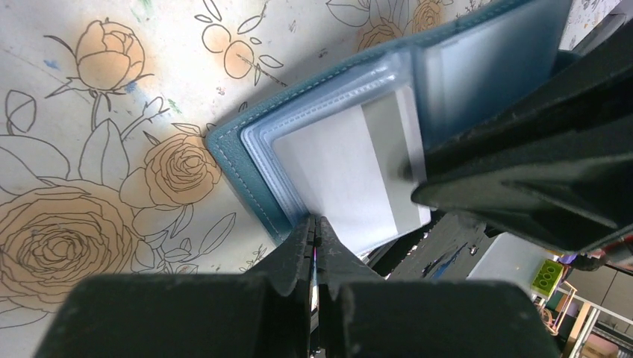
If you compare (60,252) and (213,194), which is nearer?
(60,252)

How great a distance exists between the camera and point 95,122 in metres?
0.090

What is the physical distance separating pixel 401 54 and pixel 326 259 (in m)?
0.079

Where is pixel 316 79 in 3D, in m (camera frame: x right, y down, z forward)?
(0.000, -0.038, 0.118)

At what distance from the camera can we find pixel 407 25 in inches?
6.43

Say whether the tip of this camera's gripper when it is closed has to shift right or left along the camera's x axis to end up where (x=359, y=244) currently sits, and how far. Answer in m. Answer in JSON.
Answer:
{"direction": "right", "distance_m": 0.023}

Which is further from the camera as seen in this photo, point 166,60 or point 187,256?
point 187,256

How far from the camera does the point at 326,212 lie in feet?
0.479

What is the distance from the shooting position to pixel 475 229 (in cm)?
31.1

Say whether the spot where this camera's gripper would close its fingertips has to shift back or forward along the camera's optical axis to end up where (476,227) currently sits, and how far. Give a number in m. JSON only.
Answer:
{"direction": "forward", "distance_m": 0.160}

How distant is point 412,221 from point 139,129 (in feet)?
0.410

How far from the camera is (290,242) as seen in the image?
0.354 ft

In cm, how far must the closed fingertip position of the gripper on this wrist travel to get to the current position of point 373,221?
3.0

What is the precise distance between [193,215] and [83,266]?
3.6cm

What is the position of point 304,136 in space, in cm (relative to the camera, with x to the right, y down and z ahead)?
(-0.5, -1.8, 12.2)

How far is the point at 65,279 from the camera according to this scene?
97 millimetres

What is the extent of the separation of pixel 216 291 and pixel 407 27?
0.554 ft

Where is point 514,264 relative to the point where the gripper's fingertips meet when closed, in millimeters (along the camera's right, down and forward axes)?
(298, 104, 329)

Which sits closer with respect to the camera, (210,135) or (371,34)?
(210,135)

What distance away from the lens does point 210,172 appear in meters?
0.117

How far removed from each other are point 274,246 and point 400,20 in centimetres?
12.7

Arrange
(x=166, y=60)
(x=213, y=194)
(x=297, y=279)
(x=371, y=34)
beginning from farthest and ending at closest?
(x=371, y=34) → (x=213, y=194) → (x=166, y=60) → (x=297, y=279)

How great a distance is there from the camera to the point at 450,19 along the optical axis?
18.6cm

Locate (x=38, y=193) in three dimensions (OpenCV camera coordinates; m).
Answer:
(-0.076, 0.003, 0.086)

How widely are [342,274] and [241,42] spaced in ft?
0.275

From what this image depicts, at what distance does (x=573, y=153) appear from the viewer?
10.7 centimetres

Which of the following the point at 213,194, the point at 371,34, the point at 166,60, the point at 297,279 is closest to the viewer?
the point at 297,279
